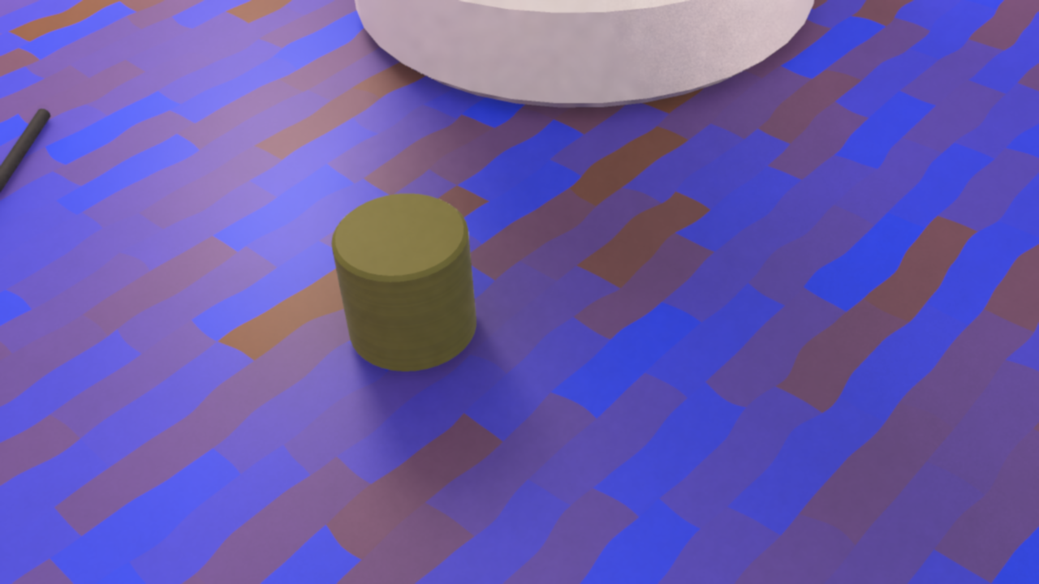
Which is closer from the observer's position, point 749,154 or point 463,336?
point 463,336

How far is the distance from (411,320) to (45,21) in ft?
0.67

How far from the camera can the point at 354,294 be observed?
22.9 centimetres

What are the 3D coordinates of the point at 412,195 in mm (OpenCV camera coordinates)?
(-23, -20, 241)

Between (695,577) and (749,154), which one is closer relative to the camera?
(695,577)

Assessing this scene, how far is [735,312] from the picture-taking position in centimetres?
25.0

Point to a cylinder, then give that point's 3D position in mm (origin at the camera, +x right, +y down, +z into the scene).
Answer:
[406,281], at (-22, -2, 222)

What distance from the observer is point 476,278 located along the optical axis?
0.26 meters

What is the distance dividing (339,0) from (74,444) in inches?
7.23

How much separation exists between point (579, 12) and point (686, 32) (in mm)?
30

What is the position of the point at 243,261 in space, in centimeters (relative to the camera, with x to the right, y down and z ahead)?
(-6.5, -0.7, 26.9)

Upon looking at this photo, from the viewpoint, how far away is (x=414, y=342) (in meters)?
0.23

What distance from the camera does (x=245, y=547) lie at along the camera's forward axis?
0.687 ft

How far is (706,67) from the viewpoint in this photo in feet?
1.00

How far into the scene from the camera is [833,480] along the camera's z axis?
21.5 centimetres

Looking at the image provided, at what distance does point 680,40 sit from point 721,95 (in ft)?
0.08

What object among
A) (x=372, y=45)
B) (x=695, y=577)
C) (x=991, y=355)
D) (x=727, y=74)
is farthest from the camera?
(x=372, y=45)

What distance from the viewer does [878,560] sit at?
20.2 centimetres
